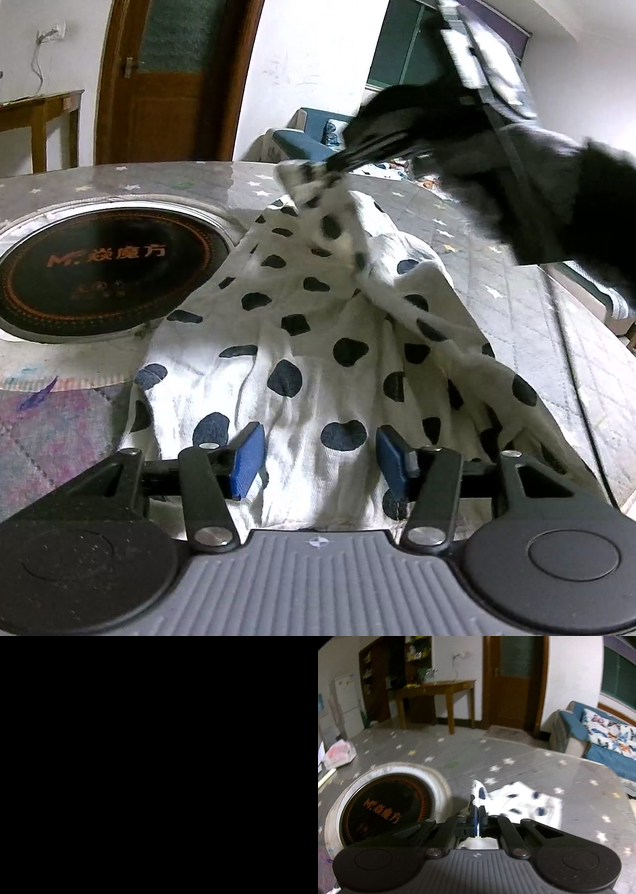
I wonder if point (568,788) is further away from the camera than the wooden side table near (437,690).
(1) Yes
(2) No
2

I need to know which of the cooktop near (383,811) and point (489,671) is farther from the camera.
(1) the cooktop near (383,811)
(2) point (489,671)
2

How much distance separates the camera from point (362,777)?
(1) 8.2 in
(2) 12.9 in
2

